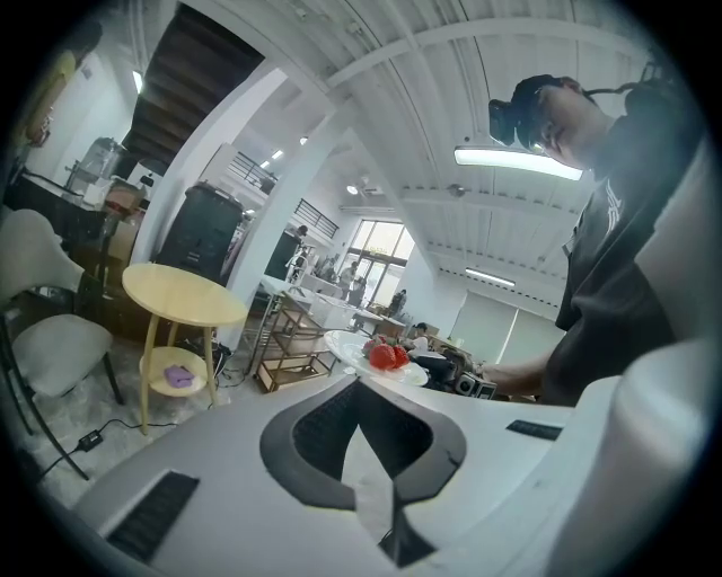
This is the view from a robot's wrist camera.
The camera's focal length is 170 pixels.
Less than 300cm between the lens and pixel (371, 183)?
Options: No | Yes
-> No
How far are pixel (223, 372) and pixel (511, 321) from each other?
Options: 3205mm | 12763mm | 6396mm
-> 6396mm
